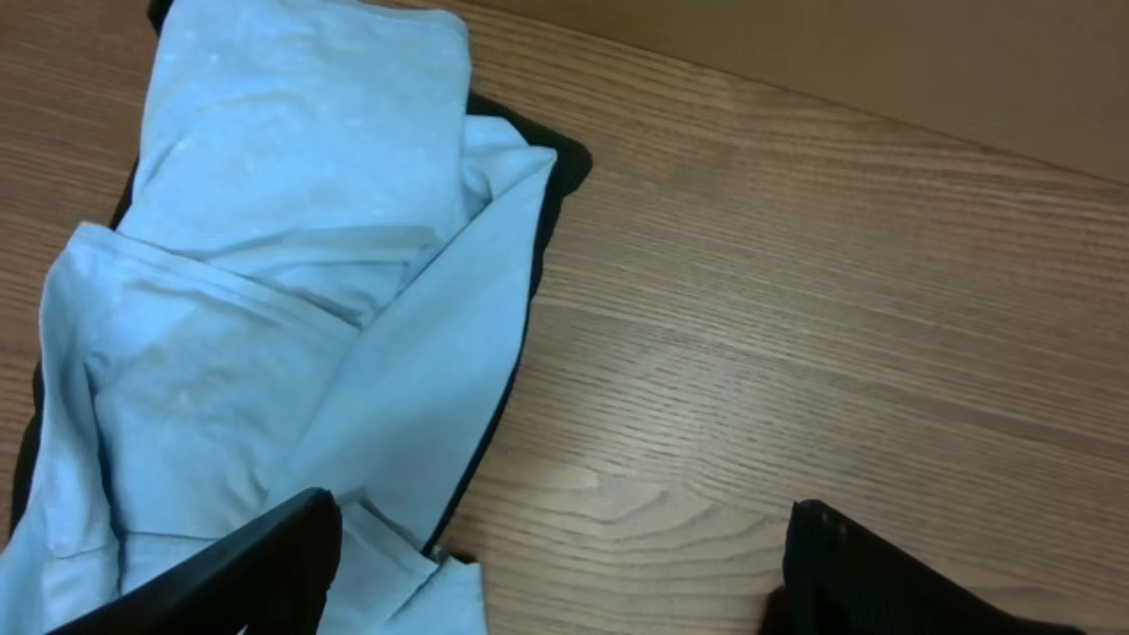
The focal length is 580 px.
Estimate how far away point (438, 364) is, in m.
0.302
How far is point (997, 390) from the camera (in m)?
0.343
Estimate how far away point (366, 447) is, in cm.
29.4
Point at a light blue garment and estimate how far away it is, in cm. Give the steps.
Position in the image: (279, 327)
Endpoints: (44, 296), (512, 364)
Size in pixels = √((512 − 44)² + (364 − 296)²) = 473 px
Actual size ≈ 23.4 cm
Depth = focal length × actual size ÷ size in pixels = 580 × 23.4 ÷ 473 = 28.7 cm
